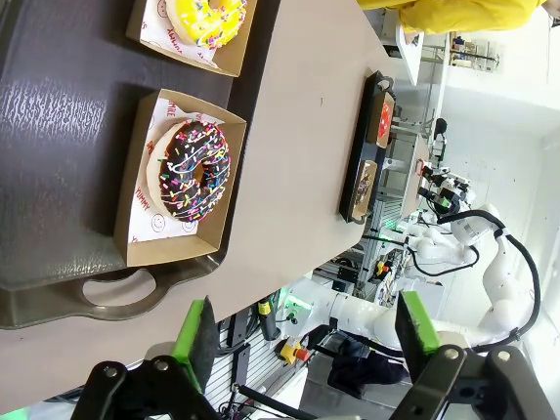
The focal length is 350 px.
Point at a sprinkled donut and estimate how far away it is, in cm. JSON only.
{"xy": [188, 171], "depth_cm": 28.6}
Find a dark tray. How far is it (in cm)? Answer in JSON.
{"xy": [74, 77], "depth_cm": 20.4}
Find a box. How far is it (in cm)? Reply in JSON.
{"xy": [166, 249], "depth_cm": 31.0}
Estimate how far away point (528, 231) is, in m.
4.104
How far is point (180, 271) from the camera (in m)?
0.348
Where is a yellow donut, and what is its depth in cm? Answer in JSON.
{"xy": [205, 21], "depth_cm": 26.6}
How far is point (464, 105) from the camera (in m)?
4.267
